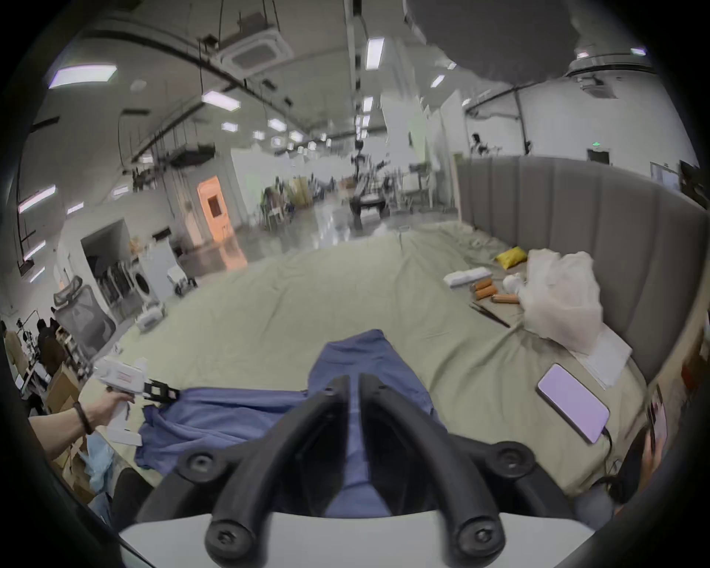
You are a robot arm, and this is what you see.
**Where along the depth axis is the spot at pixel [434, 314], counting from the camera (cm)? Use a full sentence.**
From where the picture was taken, the spot at pixel [434, 314] is about 46.9 cm away.

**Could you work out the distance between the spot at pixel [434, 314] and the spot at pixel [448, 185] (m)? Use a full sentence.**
The Euclidean distance from the spot at pixel [434, 314] to the spot at pixel [448, 185] measures 3.479 m.

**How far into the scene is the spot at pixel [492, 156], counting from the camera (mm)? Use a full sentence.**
From where the picture was taken, the spot at pixel [492, 156] is about 598 mm away.

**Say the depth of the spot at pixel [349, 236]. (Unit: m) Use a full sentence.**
The spot at pixel [349, 236] is at a depth of 3.006 m.

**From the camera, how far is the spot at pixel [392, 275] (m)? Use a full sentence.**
The distance between the lens and the spot at pixel [392, 275] is 0.673 m.

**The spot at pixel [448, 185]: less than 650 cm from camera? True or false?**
true

